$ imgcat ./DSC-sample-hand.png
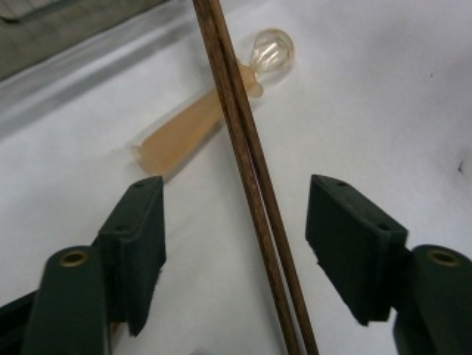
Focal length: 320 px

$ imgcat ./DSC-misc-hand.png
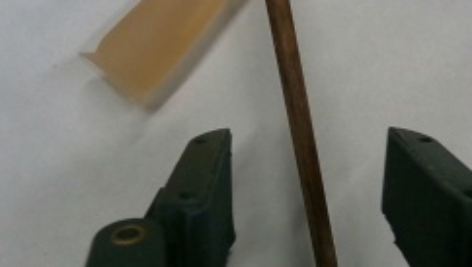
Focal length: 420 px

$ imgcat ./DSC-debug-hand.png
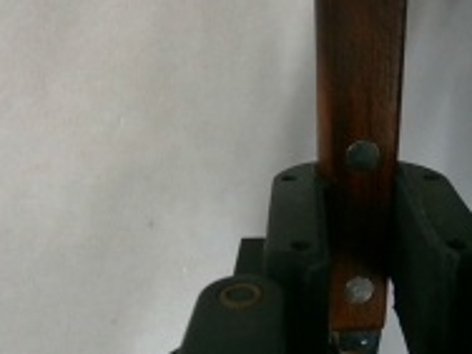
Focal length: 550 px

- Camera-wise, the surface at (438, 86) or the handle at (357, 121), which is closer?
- the handle at (357, 121)
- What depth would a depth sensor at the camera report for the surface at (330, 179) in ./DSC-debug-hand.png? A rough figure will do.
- 0.09 m
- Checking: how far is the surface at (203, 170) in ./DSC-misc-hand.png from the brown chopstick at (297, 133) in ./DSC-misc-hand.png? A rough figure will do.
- 0.05 m
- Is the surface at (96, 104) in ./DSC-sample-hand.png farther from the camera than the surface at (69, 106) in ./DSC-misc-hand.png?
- yes
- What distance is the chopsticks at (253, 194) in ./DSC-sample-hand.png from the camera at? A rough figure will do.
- 0.16 m
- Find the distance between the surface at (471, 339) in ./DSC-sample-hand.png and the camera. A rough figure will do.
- 0.05 m
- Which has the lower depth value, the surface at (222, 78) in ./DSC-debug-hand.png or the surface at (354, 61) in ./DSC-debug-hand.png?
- the surface at (354, 61) in ./DSC-debug-hand.png
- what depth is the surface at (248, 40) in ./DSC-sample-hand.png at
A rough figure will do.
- 0.20 m
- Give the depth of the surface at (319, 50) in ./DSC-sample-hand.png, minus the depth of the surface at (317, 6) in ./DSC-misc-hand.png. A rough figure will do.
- 0.09 m
